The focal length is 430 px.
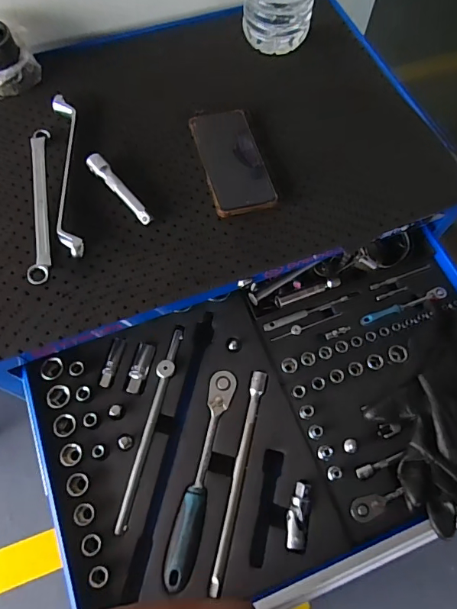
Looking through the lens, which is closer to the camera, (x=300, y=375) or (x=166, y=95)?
(x=300, y=375)

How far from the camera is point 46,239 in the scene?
1.697ft

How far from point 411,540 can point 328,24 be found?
2.456ft

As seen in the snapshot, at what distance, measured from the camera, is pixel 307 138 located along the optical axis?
611mm

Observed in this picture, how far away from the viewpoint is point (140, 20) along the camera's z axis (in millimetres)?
650

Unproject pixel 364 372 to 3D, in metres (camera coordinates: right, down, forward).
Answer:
(0.173, 0.087, 0.544)

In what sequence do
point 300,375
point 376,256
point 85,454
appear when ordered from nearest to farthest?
point 85,454 → point 300,375 → point 376,256

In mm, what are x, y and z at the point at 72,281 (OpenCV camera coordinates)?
(-183, -26, 503)

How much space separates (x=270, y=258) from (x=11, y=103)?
1.420ft

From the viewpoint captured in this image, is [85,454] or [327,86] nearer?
[85,454]

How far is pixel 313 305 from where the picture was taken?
0.590m

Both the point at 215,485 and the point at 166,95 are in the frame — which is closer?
the point at 215,485

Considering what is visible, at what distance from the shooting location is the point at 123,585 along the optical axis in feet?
1.477

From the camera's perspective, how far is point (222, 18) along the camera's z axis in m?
0.642

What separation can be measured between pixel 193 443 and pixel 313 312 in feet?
0.766

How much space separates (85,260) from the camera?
515 millimetres

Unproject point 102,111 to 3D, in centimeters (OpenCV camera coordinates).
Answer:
(-17.5, -26.7, 59.4)

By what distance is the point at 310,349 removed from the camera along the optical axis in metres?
0.558

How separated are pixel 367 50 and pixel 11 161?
55.8 cm

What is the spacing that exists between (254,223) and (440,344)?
0.273m

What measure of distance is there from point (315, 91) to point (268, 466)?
54.0 centimetres

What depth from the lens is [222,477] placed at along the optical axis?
50.0 cm

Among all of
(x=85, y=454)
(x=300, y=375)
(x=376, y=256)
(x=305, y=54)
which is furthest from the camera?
(x=305, y=54)
